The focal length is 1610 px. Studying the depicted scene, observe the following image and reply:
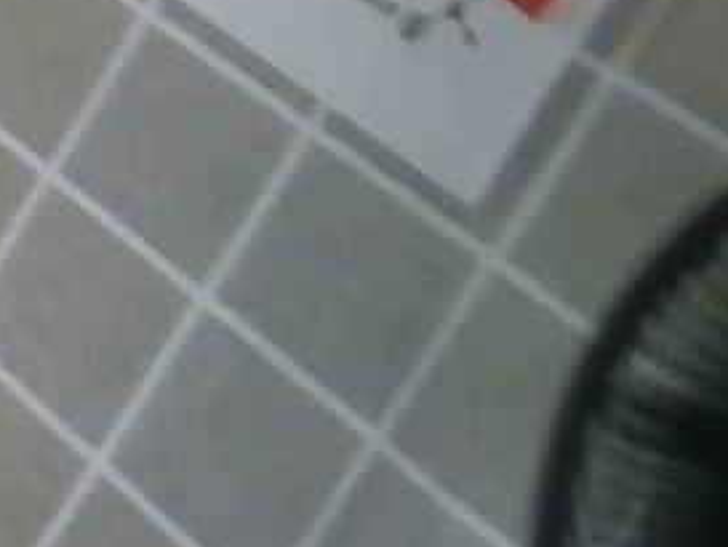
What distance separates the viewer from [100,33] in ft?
1.113

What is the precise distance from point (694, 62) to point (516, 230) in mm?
43

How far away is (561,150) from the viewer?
285 millimetres

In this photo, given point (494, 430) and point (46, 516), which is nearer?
point (494, 430)

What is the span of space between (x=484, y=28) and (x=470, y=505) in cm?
8.7

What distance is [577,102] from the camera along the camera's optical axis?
28.5 centimetres

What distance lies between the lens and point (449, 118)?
295 millimetres

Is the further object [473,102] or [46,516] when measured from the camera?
[46,516]

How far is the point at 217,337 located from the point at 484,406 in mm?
59

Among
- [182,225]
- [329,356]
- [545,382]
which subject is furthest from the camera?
[182,225]

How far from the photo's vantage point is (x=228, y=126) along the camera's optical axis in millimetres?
320

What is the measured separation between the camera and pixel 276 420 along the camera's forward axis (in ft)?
0.994

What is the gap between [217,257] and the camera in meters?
0.316

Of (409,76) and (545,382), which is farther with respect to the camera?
(409,76)

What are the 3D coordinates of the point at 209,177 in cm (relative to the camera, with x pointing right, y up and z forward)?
(-3.0, 1.9, 32.0)

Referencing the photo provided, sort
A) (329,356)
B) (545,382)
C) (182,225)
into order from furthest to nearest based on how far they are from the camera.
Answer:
1. (182,225)
2. (329,356)
3. (545,382)

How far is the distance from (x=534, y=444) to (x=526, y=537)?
0.053ft

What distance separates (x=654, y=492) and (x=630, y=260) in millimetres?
98

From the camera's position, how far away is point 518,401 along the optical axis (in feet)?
0.919

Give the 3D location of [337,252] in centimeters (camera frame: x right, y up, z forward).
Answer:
(-0.5, 0.4, 30.3)

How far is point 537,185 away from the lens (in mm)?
286

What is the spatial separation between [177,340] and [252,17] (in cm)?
6.5

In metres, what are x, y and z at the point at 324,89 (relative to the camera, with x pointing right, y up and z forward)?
(-0.008, 0.035, 0.309)
